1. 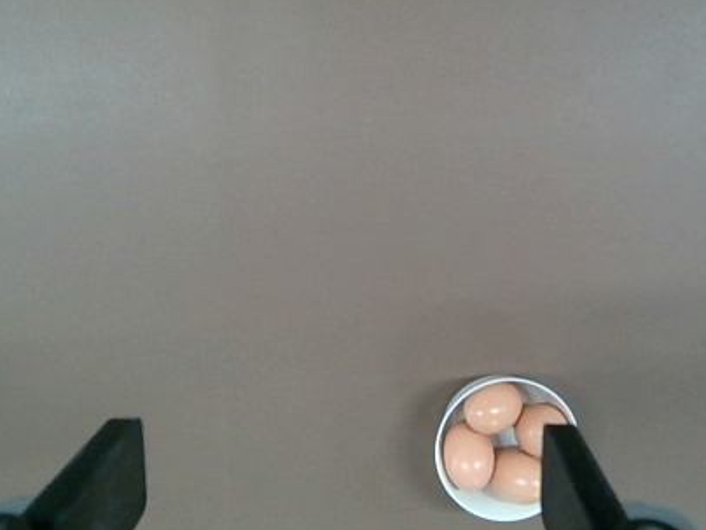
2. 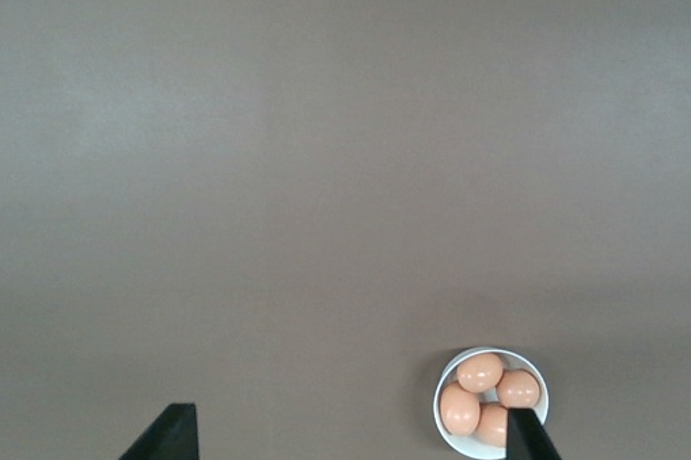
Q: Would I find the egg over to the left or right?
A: right
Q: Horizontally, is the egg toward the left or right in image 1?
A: right
